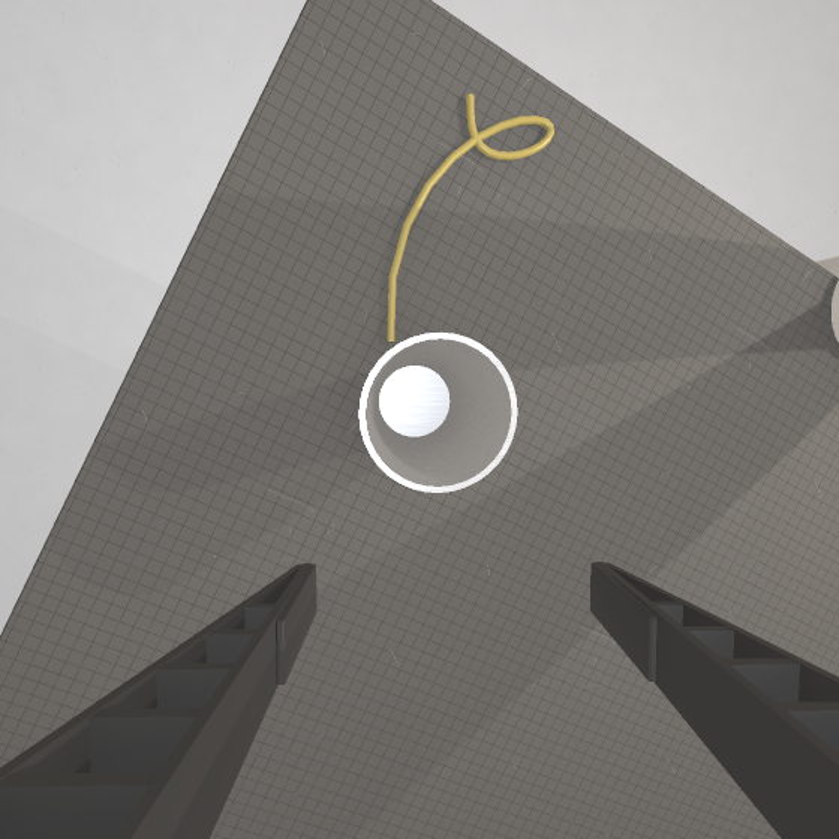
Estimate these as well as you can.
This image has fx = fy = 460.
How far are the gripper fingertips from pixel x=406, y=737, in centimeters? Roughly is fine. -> The distance from the fingertips to pixel x=406, y=737 is 27cm.
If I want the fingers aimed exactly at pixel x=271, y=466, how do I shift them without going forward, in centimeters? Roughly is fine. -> Depth aside, aligning with pixel x=271, y=466 needs a move of 10cm to the left and 1cm up.
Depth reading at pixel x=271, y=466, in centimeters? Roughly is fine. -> The camera is separated from pixel x=271, y=466 by 30cm.
